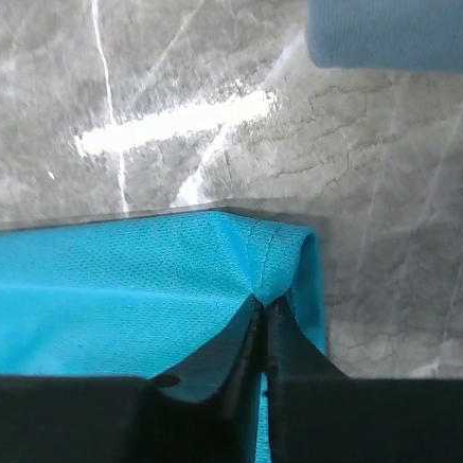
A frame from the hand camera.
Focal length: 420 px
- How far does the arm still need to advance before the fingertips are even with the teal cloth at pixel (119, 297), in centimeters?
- about 0.7 centimeters
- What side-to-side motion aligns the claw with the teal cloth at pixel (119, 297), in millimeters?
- 57 millimeters left
